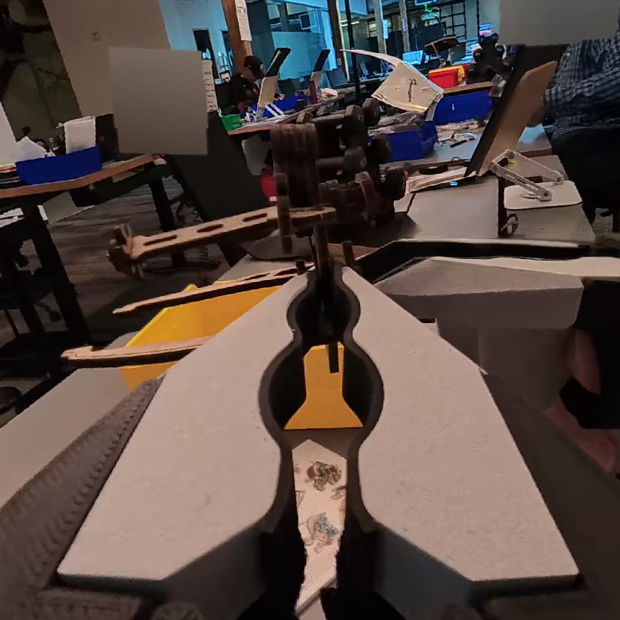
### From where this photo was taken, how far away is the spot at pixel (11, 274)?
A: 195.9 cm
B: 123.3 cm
A: 195.9 cm

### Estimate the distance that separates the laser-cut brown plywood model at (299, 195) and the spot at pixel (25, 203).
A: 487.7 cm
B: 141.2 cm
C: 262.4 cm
C: 262.4 cm

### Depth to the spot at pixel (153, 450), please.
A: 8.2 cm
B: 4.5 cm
A: 8.2 cm

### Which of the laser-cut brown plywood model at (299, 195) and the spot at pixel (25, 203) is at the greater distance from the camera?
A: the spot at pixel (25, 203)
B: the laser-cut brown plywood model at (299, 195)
A: the spot at pixel (25, 203)

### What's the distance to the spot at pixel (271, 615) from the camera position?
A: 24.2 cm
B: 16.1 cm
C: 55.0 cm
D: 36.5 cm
D: 36.5 cm

